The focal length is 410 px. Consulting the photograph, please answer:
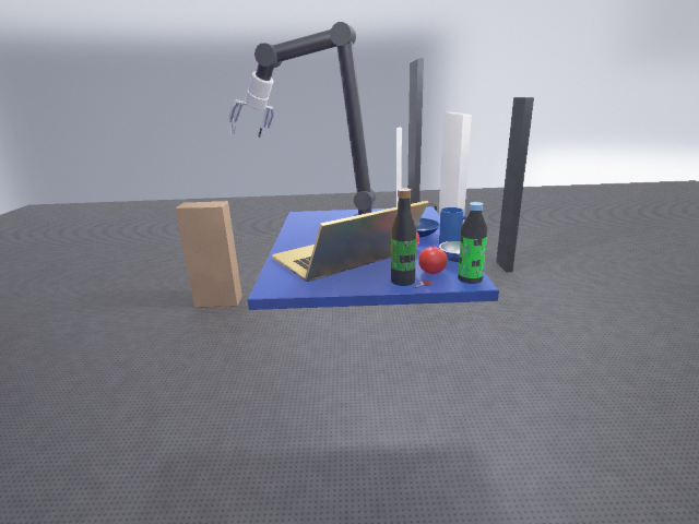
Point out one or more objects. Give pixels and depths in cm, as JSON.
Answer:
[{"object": "bottle", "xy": [403, 242], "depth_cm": 96.9}, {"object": "mug", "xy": [450, 224], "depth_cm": 122.3}, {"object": "laptop", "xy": [346, 245], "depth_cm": 101.6}]

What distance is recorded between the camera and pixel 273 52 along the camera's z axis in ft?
4.14

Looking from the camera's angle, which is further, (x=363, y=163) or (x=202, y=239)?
(x=202, y=239)

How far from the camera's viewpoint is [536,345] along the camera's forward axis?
2.12 metres

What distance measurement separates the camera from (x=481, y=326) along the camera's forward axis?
2.30 m

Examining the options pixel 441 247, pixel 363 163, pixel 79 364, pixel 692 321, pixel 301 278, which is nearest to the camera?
pixel 301 278

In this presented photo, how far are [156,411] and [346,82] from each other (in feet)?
5.00

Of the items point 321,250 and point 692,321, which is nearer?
point 321,250

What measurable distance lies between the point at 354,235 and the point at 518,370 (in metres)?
1.34

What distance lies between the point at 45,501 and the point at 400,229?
1.49 metres

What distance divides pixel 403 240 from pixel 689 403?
1.59 m

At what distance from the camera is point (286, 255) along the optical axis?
119.7 cm

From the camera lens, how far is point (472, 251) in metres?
0.98

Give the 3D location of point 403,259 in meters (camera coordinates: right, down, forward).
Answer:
(0.129, -0.007, 0.984)

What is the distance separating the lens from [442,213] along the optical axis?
122.8 cm

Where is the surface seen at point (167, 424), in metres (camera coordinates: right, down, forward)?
(-0.744, 0.664, 1.691)

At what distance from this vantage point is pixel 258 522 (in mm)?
1285

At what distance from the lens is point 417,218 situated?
1.10m
